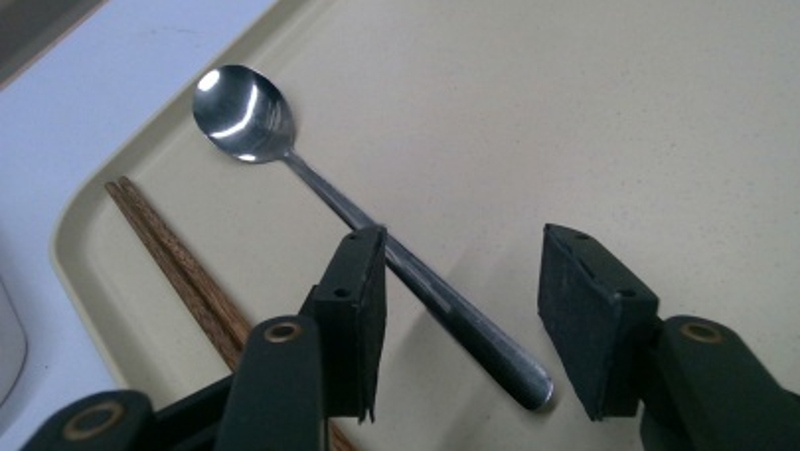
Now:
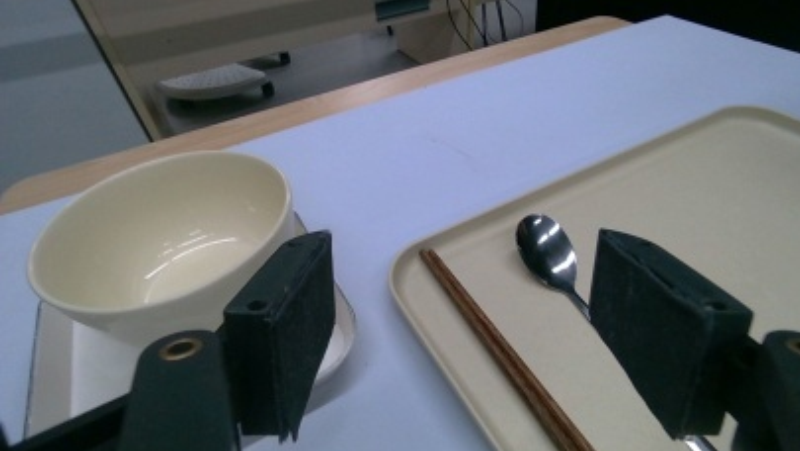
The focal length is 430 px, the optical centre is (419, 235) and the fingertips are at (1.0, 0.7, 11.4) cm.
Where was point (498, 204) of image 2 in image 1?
[191, 78]
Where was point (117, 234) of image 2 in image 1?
out of view
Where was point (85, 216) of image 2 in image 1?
out of view
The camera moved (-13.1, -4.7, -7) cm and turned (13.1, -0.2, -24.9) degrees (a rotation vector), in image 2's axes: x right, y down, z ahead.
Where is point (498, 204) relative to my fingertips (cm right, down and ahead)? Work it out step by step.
In image 1: (191, 78)
Lens distortion: small
Without the rotation = (191, 78) rotated by (-13.1, 0.2, 24.9) degrees = (270, 107)
Shift in x = 270 − 498 = -228 px
Pixels from centre = 270 − 419 = -149 px
Depth = (focal length × move right − pixels from centre × move ahead) / shift = (430 × (-13.1) − (-149) × (-7)) / (-228) = (-5633 − 1043) / (-228) = -6676 / (-228) = 29.3 cm
Right of the camera = (x − centre x) × depth / focal length = (498 − 419) × 29.3 / 430 = 5.4 cm
Down from the camera = (y − centre y) × depth / focal length = (204 − 235) × 29.3 / 430 = -2.1 cm
From the fingertips = (right, down, depth) − fingertips = (5.4, -2.1, 29.3) − (1.0, 0.7, 11.4) = (4.4, -2.8, 17.9) cm
Is that point where the fingertips would close? no
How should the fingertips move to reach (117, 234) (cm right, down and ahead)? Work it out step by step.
In image 1: out of view, so can't triangulate
Estimated depth ≈ 24.2 cm
Right of the camera ≈ -17.2 cm
Down from the camera ≈ -0.1 cm
From the fingertips = (right, down, depth) − fingertips = (-17.2, -0.1, 24.2) − (1.0, 0.7, 11.4) = (-18.2, -0.8, 12.8) cm
Is that point where the fingertips would close? no
